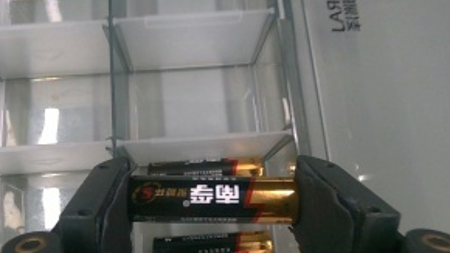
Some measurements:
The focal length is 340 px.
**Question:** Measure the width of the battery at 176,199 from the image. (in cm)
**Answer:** 1.1 centimeters.

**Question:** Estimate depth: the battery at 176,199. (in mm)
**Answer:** 82 millimeters.

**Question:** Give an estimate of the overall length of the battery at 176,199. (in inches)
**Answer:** 1.6 inches.

